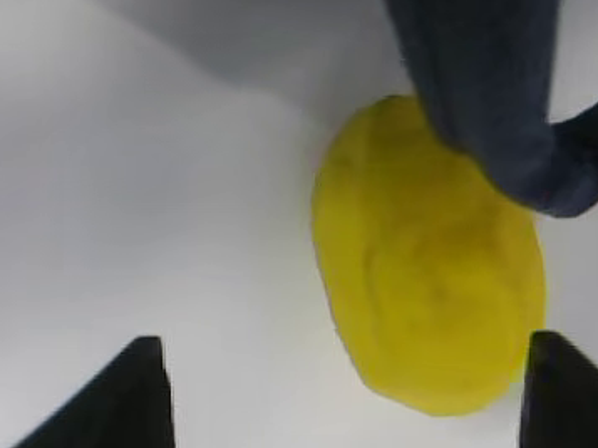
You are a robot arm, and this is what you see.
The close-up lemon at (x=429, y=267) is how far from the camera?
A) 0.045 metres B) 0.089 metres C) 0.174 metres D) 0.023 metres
C)

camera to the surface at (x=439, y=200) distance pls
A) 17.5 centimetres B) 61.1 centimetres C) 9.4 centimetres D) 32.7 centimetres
A)

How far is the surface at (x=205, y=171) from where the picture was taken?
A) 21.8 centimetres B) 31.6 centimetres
A)

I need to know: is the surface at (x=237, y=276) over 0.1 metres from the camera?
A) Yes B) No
A)

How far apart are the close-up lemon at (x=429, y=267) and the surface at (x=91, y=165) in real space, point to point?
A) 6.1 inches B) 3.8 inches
B)

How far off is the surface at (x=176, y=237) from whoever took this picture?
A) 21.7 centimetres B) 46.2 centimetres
A)

